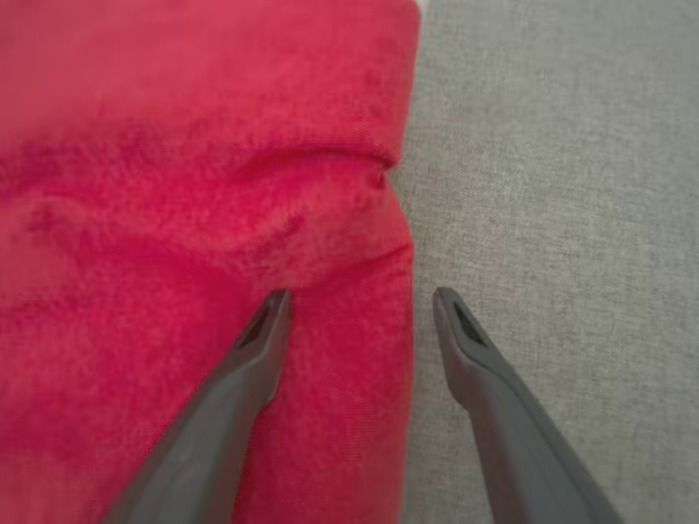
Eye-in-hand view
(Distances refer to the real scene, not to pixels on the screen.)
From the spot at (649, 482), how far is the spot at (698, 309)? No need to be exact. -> 0.06 m
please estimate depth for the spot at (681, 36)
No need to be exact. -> It's about 0.14 m away.
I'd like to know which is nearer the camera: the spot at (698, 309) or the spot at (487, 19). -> The spot at (698, 309) is nearer the lens.
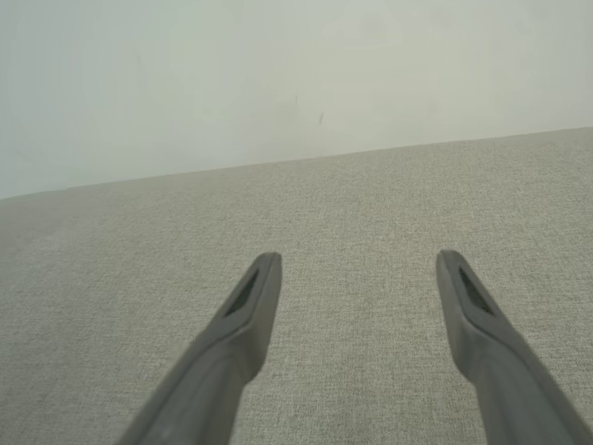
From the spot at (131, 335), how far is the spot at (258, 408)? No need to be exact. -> 0.11 m
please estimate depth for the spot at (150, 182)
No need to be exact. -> It's about 0.53 m away.
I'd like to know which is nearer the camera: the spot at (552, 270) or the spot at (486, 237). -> The spot at (552, 270) is nearer the lens.
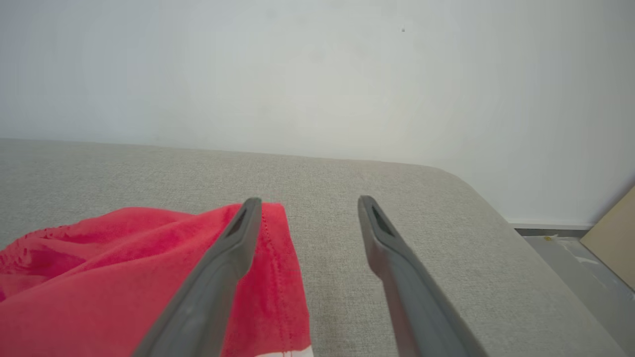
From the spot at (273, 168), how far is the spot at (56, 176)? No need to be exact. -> 0.26 m
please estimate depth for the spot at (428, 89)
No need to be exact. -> It's about 0.51 m away.
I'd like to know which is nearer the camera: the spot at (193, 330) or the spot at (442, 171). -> The spot at (193, 330) is nearer the lens.
